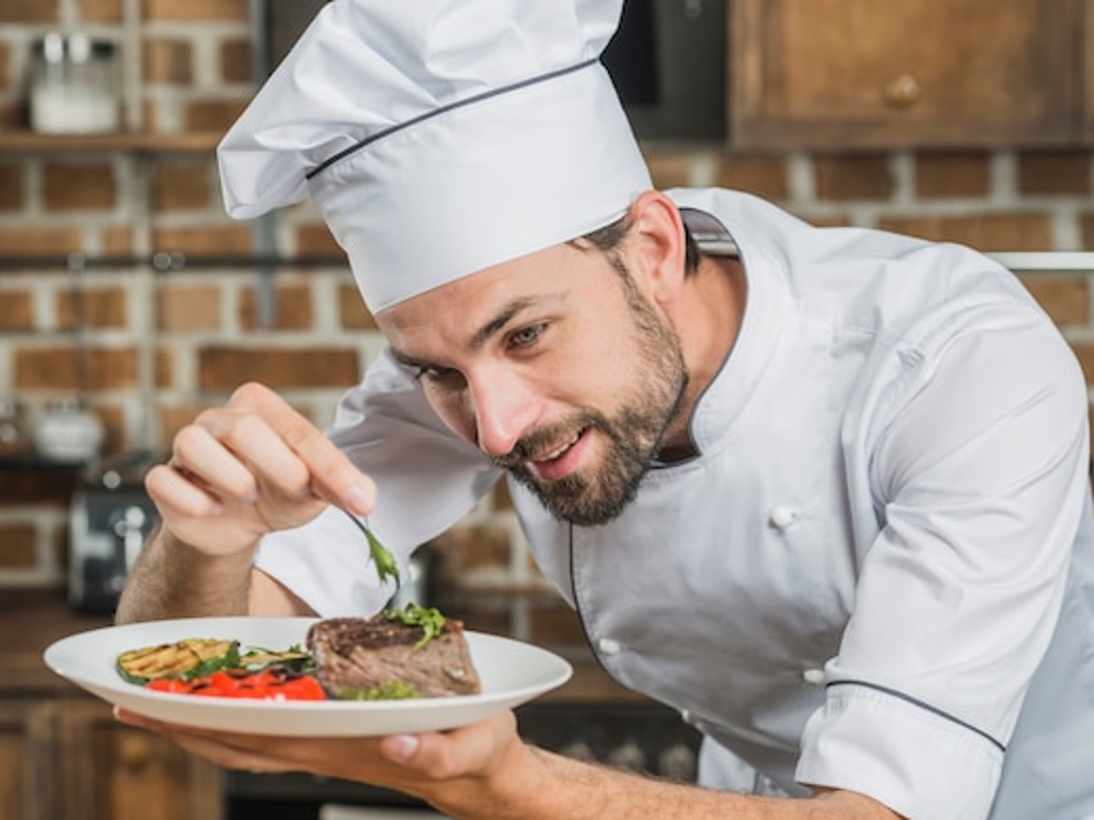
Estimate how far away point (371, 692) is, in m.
1.021
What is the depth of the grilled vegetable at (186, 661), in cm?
111.1
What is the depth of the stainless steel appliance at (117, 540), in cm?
240.2
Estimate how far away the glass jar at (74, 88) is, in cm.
248.2
